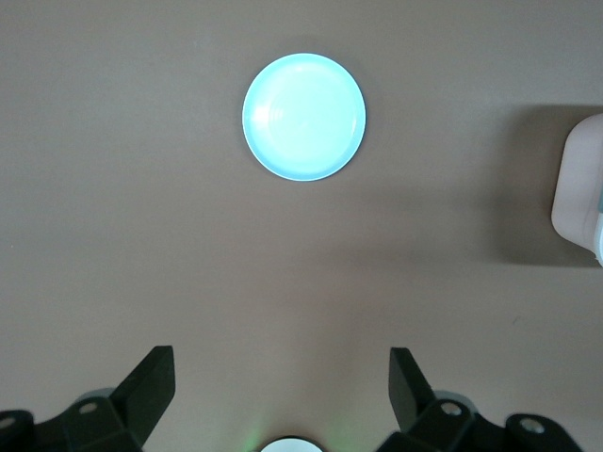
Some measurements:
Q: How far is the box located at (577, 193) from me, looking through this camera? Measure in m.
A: 0.515
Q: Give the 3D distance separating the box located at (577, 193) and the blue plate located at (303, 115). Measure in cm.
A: 41.0
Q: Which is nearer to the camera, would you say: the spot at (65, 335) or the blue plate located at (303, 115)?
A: blue plate located at (303, 115)
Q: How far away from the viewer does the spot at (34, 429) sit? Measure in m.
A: 0.102
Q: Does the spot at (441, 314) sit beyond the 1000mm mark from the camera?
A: nope
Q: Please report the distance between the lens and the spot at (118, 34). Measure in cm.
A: 54.1
